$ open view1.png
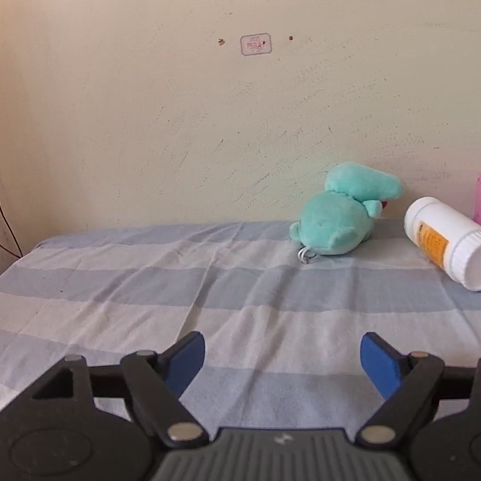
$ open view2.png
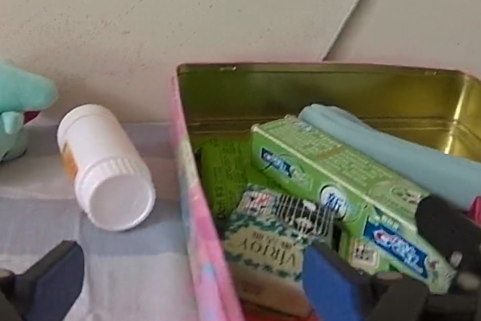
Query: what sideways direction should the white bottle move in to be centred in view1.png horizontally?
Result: left
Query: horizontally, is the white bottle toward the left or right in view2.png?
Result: left
